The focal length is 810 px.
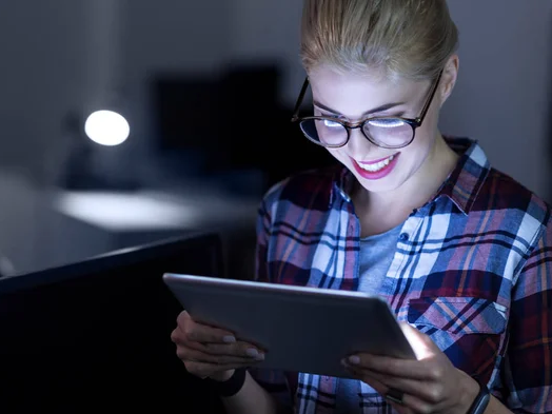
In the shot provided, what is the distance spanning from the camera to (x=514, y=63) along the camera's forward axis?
231 centimetres

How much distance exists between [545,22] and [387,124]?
1.30m

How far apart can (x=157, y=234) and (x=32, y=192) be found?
1.41ft

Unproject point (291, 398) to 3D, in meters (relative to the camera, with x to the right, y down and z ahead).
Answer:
(0.03, 0.35, 1.48)

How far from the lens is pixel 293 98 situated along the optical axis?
2396mm

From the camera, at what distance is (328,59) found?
1.24 meters

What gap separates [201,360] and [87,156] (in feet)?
5.27

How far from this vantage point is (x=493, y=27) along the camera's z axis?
228 centimetres

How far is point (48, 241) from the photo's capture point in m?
2.52

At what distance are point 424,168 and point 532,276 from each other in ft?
0.87

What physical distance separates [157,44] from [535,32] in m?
1.21

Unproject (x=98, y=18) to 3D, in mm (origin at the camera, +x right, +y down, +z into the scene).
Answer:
(-580, -616, 2643)

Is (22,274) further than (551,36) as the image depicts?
No

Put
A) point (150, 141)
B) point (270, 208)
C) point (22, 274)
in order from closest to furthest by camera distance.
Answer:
point (22, 274) < point (270, 208) < point (150, 141)

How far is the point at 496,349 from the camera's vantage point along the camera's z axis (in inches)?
50.4

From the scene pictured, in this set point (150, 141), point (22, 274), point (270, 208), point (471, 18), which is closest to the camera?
point (22, 274)

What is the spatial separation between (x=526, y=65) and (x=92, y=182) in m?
1.42

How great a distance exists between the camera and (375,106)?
122cm

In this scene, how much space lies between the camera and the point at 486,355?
1271mm

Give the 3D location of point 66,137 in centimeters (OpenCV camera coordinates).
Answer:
(-70, -23, 269)

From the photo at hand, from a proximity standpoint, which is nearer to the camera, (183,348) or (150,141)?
(183,348)

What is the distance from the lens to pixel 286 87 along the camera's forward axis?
242 cm

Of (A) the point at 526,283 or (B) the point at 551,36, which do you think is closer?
(A) the point at 526,283
